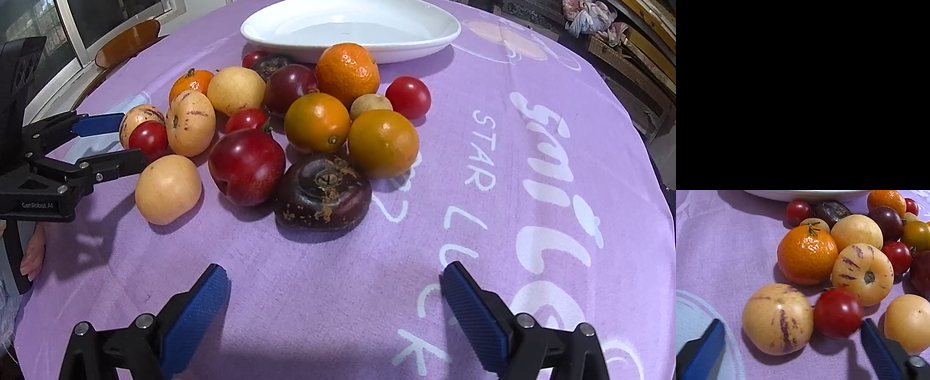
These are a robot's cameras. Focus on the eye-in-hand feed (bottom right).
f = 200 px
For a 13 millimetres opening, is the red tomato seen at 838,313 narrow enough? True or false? false
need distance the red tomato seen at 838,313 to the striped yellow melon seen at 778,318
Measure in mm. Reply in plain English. The real-world distance between the red tomato seen at 838,313 and the striped yellow melon seen at 778,318 is approximately 33 millimetres.
